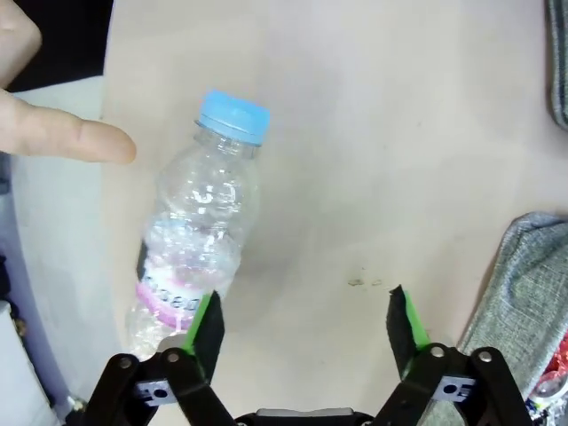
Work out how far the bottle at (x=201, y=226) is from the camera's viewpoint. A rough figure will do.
Roughly 15 centimetres from the viewpoint.
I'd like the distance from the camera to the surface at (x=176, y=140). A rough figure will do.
Looks like 17 centimetres.
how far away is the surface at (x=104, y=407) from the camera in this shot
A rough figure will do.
It's 7 centimetres away.
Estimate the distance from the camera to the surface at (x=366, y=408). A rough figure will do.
Somewhere near 24 centimetres.
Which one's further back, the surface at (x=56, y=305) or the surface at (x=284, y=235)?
The surface at (x=56, y=305), by depth.
